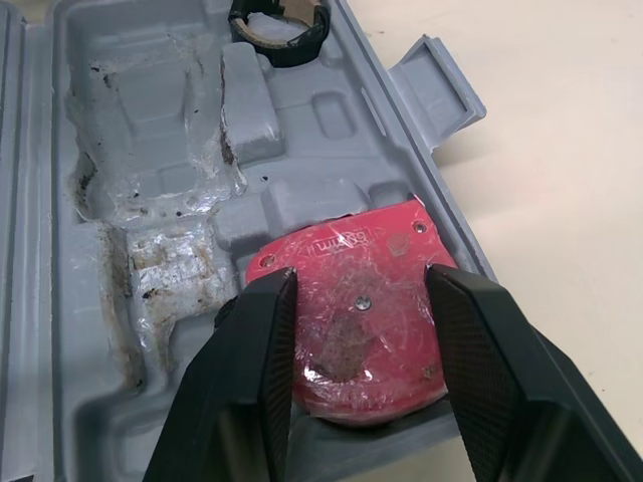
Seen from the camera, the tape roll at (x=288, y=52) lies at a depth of 16.3 centimetres.
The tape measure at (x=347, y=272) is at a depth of 10.3 centimetres.
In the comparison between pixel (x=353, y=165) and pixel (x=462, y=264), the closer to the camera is pixel (x=462, y=264).
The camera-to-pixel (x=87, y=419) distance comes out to 9.9 centimetres.
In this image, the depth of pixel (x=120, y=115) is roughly 15.7 centimetres.
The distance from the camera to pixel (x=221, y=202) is 13.4 centimetres.
